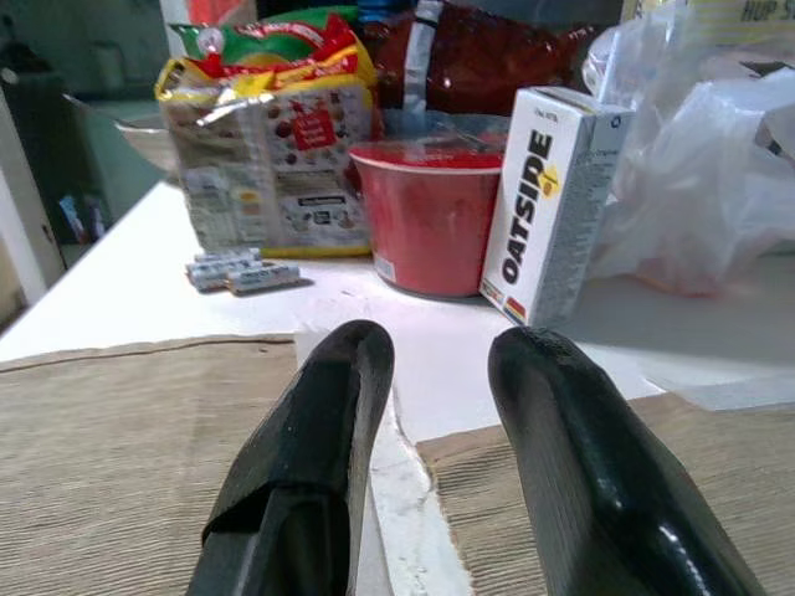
Measure the white carton for me, longest side.
Answer: 120 millimetres.
Find which of the red container and the white carton lies farther from the camera.
Answer: The red container.
How wide must the gripper open to fit around the white carton?
Answer: 53 millimetres.
